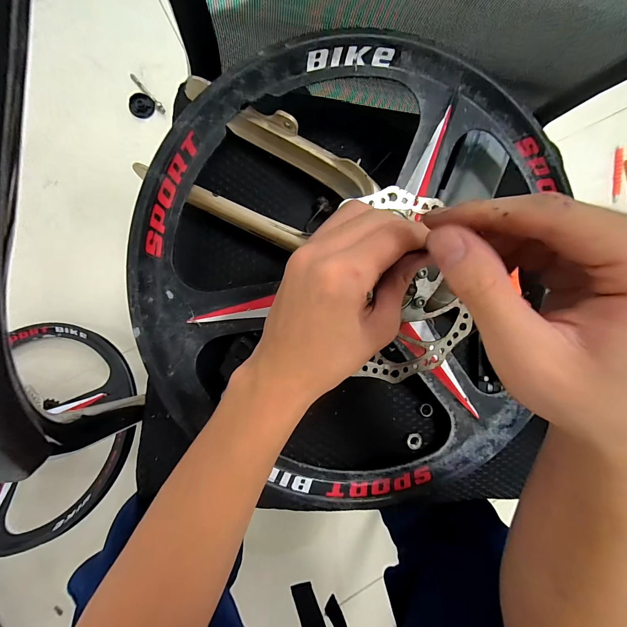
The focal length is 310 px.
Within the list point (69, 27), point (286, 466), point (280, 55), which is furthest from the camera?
point (69, 27)

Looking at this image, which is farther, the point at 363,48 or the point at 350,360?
the point at 363,48

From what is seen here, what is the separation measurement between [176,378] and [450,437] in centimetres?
27.2

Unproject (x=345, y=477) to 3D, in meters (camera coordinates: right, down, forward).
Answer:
(0.031, 0.160, 0.305)

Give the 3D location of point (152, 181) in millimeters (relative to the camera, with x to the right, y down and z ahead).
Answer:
(-122, -100, 236)

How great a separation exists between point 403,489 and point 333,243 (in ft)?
0.879

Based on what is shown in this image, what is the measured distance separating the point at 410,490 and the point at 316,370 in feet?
0.698

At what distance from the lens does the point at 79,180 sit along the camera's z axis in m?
0.743

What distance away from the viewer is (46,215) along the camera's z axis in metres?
0.687

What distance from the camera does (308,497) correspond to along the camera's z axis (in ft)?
0.936

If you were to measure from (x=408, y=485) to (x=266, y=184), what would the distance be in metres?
0.340

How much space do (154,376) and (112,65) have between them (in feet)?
2.812

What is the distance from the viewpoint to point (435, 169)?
0.940 ft

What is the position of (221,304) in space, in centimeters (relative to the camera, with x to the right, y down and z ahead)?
(-7.9, -0.8, 26.9)

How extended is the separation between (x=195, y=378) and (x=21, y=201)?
26.18 inches

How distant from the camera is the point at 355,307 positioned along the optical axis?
159mm

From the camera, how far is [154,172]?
23.5 cm

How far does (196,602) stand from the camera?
0.624ft

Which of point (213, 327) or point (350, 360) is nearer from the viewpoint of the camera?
point (350, 360)

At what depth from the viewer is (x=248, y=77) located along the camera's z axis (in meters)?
0.242

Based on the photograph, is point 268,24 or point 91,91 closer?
point 268,24

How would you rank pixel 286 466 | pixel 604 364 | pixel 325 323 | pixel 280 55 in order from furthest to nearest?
pixel 286 466 > pixel 280 55 > pixel 325 323 > pixel 604 364

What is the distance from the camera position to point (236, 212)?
0.277 meters
